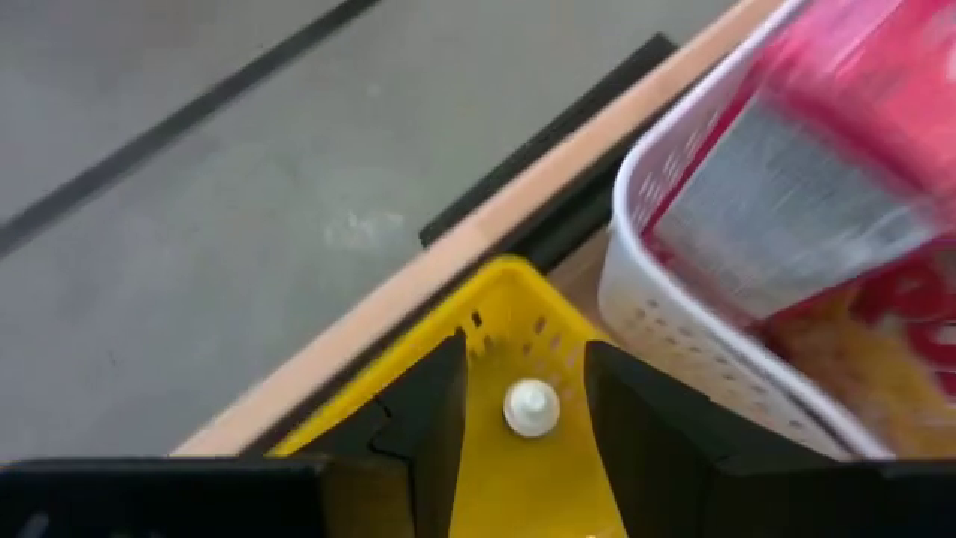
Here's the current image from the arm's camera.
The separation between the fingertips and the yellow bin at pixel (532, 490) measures 3 in.
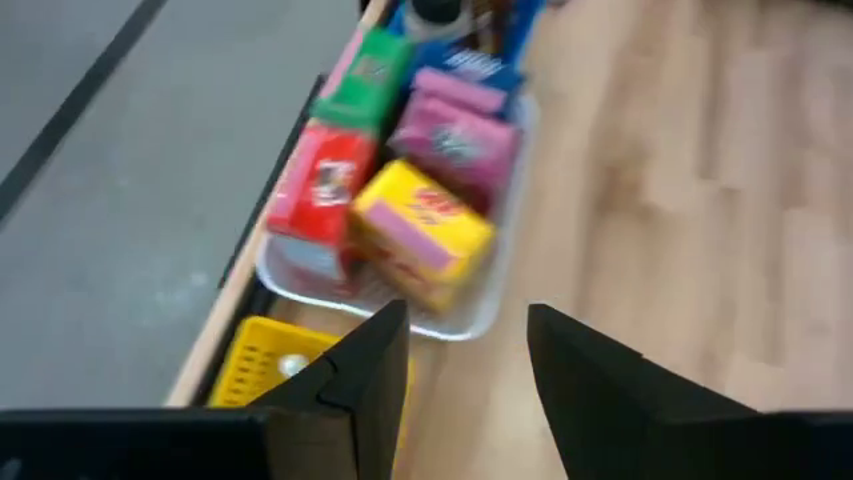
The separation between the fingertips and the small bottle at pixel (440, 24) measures 11 in.
